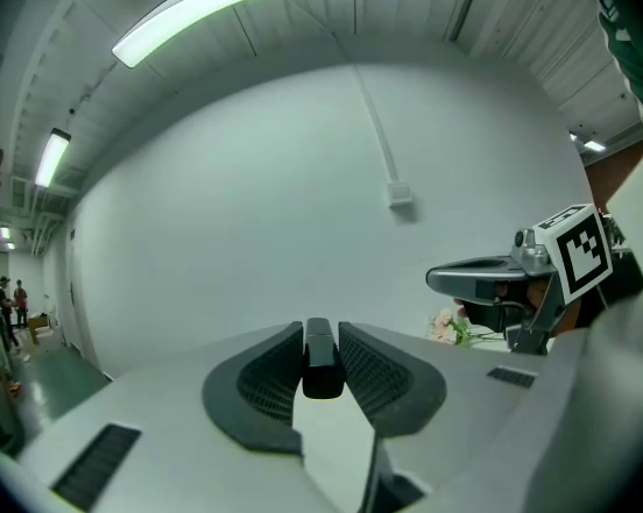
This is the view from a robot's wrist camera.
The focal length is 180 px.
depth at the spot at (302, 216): 68 centimetres
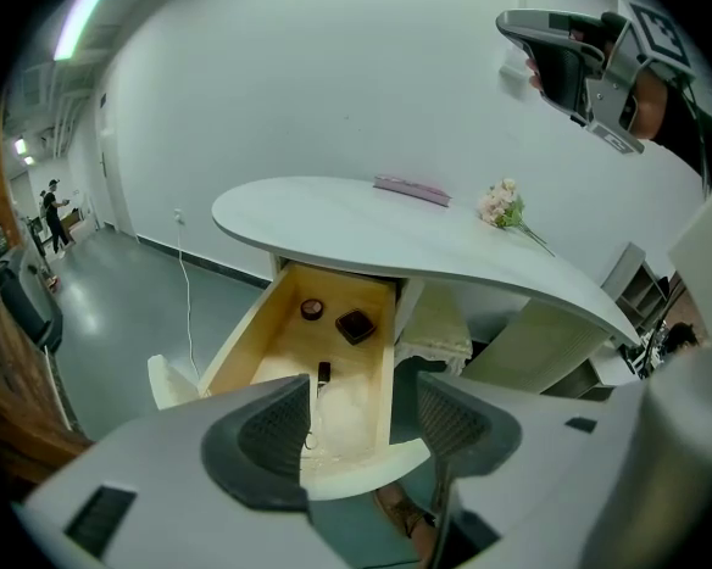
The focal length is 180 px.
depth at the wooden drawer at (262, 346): 29 centimetres
